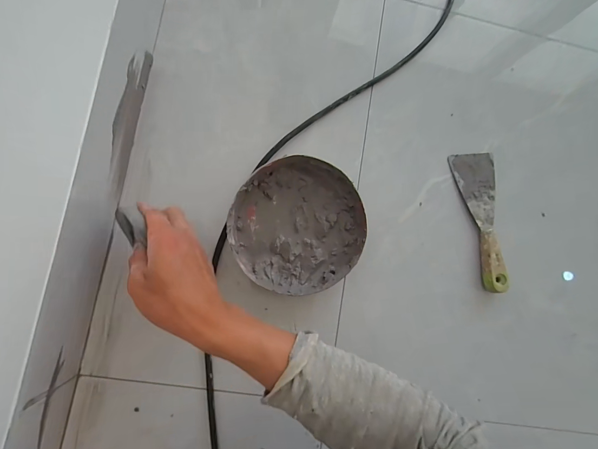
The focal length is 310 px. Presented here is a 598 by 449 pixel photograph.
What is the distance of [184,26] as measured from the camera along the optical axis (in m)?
0.428

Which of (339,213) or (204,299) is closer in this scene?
(204,299)

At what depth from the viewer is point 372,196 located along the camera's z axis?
0.432 meters

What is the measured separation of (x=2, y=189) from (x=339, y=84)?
42.0 centimetres

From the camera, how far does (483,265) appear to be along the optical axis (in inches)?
17.35

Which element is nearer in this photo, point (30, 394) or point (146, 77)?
point (30, 394)

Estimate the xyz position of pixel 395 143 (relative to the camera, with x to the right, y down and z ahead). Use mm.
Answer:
(141, -119, 450)

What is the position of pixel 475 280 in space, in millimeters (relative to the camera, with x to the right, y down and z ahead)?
(260, 82, 453)

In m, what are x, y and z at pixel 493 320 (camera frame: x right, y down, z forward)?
(0.318, 0.157, 0.502)

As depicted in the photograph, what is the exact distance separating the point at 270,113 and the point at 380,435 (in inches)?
15.08

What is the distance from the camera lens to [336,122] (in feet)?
1.446

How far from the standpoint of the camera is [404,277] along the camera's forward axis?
1.429ft

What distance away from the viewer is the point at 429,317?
436 mm

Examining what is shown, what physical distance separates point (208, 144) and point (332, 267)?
0.236m

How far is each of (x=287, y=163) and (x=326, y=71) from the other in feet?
0.532

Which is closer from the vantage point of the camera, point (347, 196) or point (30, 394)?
point (30, 394)

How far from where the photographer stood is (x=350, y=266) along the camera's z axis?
38.8cm

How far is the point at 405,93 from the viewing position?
460 mm

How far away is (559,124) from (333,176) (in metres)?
0.746

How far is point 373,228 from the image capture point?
432mm

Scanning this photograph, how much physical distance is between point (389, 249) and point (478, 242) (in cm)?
13.5
